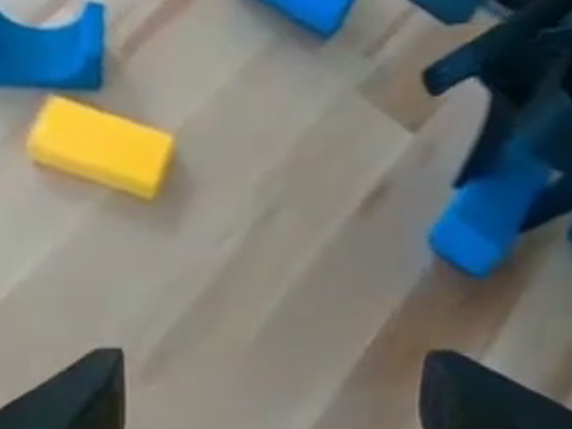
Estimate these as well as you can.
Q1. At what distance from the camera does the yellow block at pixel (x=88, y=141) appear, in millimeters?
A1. 338

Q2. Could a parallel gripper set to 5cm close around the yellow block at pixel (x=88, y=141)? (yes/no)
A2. Yes

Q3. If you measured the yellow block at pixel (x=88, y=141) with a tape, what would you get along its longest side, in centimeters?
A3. 6.2

